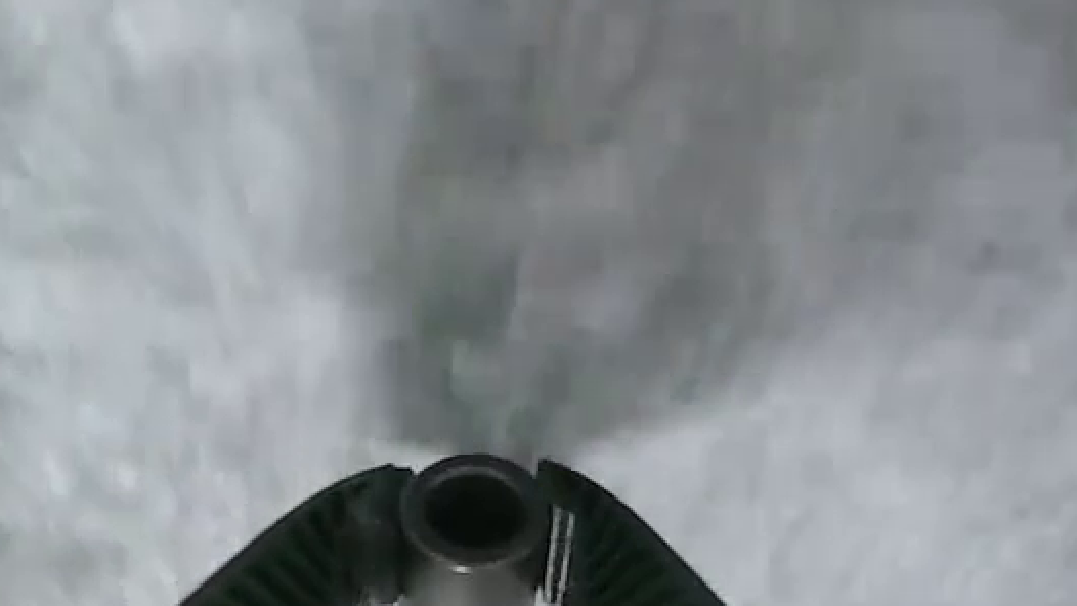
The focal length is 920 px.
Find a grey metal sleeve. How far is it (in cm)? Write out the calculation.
Position in the image: (476, 518)
Edges: (402, 588), (535, 591)
Size in pixels = √((535 - 402)² + (591 - 588)²) = 133 px
Real size ≈ 1.7 cm
Depth = focal length · real size / size in pixels = 920 · 1.7 / 133 = 11.8 cm
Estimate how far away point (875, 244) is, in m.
0.118
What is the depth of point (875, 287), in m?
0.121
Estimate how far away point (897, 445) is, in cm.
13.3
